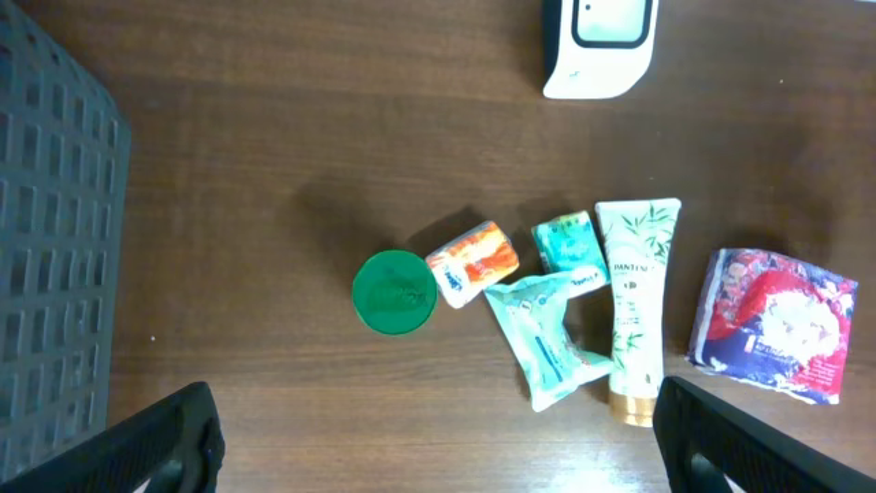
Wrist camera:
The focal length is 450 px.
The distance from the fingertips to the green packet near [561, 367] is thirty-three centimetres.
